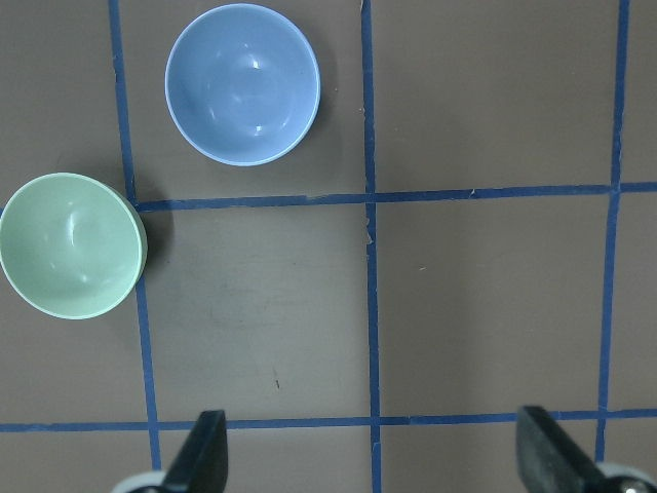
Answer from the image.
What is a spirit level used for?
It is used to check whether a surface is perfectly horizontal or vertical.
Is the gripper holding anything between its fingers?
No, it's empty.
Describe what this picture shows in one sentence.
A light blue bowl and a pale green bowl sit on a greyish-brown surface marked with a grid of blue lines, with dark gripper fingers at the bottom edge.
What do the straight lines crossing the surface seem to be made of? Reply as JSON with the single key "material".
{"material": "tape"}
How far does the camera sit from the blue bowl near <243, 83>?
453mm
